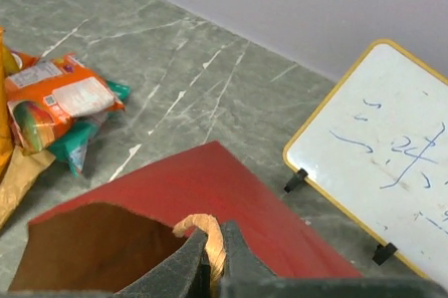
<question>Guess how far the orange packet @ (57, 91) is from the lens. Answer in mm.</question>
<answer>about 500 mm</answer>
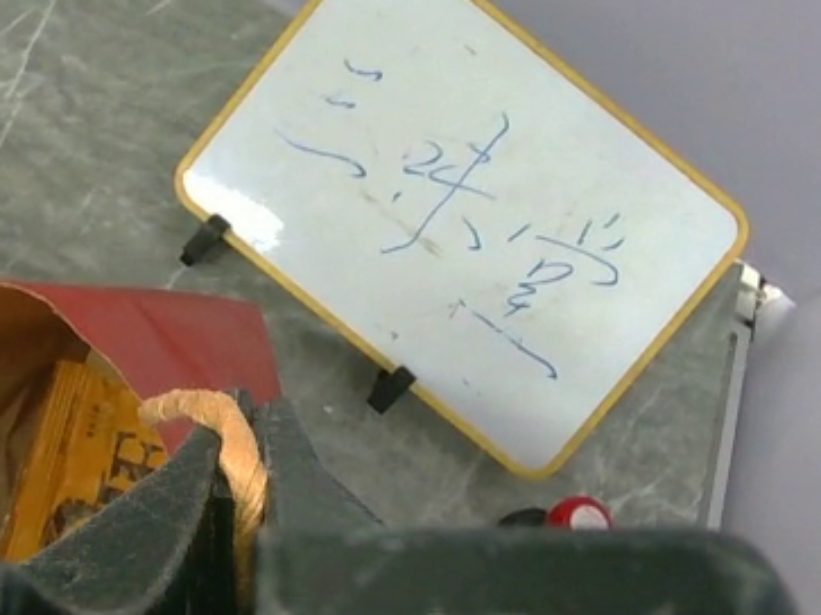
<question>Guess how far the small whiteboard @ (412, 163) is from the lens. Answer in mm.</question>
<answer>about 541 mm</answer>
